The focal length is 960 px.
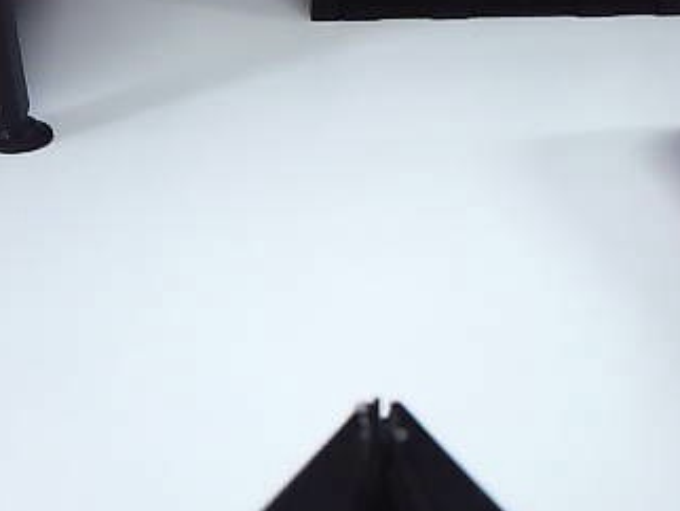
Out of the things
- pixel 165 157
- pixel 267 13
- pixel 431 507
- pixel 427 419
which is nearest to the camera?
pixel 431 507

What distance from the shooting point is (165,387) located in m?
0.30

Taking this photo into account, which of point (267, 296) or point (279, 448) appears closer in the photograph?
point (279, 448)

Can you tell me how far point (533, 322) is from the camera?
0.33 m

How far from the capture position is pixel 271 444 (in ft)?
0.92

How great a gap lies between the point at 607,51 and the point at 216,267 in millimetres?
293

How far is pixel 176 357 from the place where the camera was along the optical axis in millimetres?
311

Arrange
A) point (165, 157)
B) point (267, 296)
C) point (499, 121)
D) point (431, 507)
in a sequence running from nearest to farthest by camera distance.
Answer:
point (431, 507) < point (267, 296) < point (165, 157) < point (499, 121)

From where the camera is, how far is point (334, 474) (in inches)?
4.19

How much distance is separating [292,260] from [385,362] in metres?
0.07

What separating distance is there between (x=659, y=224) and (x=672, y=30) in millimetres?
225

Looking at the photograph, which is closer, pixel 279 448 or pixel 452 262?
pixel 279 448

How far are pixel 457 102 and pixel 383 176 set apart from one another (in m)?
0.09

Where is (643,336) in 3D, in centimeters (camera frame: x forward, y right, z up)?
(32.5, 10.4, -2.8)

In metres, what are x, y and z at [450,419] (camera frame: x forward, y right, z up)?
(0.290, 0.034, -0.050)

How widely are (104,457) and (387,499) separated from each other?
18.5cm

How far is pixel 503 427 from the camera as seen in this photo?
0.29 metres

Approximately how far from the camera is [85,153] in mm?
421

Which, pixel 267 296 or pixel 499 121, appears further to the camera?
pixel 499 121

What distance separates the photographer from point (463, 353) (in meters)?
0.32

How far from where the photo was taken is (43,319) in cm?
32.5

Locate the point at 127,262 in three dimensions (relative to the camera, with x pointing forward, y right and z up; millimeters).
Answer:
(354, -77, -3)

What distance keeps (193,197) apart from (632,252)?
177 mm
